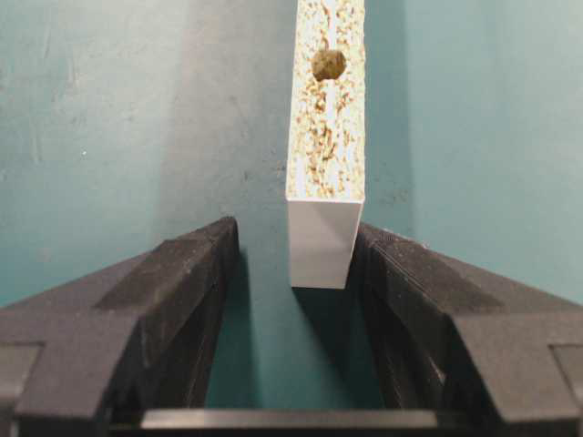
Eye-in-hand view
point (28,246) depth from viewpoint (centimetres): 16.4
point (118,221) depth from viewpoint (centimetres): 16.7
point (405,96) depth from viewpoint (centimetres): 18.5
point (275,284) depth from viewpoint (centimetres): 15.9
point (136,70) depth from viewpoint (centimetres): 19.0
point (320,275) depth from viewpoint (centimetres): 14.6
